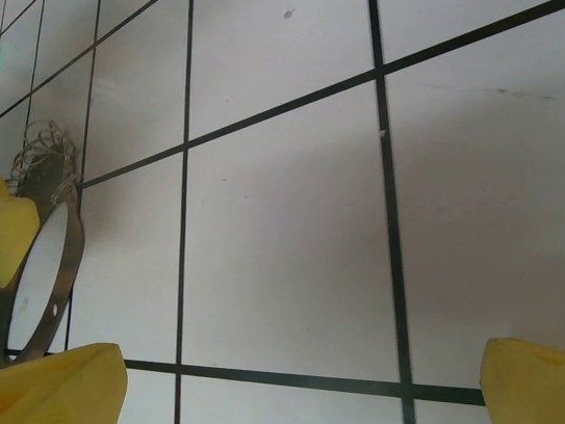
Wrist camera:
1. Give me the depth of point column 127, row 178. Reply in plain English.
Estimated at 22.4 centimeters.
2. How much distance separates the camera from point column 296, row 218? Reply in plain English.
I'd say 14.8 centimeters.
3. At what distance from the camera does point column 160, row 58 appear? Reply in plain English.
Around 22.4 centimeters.
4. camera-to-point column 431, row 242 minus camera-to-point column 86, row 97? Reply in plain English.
Something like -15.6 centimeters.
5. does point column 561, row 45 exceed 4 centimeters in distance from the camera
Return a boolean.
True
